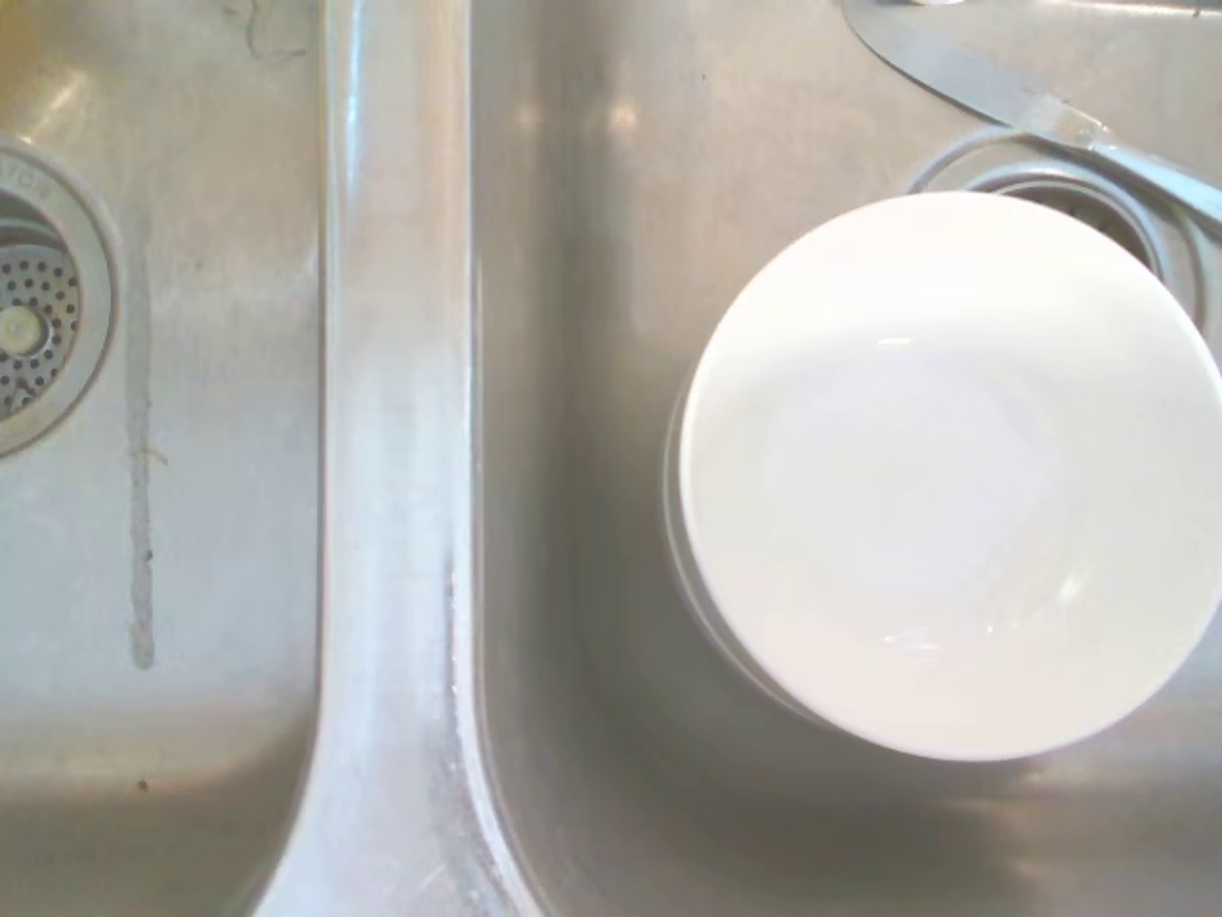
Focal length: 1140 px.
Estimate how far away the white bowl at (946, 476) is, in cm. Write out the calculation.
Physical size: about 14.8 cm
Edge pixels: (945, 191), (945, 759)
Apparent size = 759 - 191 = 568 px
Depth = focal length * physical size / apparent size = 1140 * 14.8 / 568 = 29.7 cm
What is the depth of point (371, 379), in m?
0.21
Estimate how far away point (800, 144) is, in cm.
41.0
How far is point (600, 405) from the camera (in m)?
0.40
